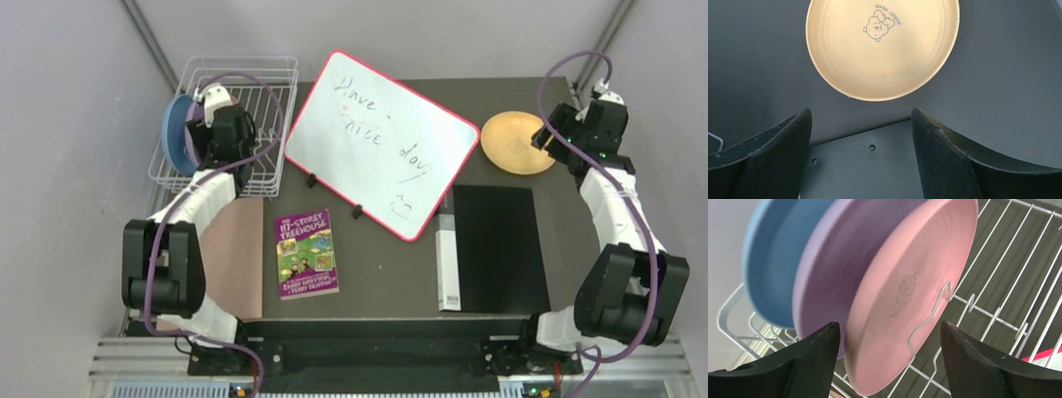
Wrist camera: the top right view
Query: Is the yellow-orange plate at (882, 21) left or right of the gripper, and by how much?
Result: right 0.025 meters
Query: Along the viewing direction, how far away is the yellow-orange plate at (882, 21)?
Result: around 0.312 meters
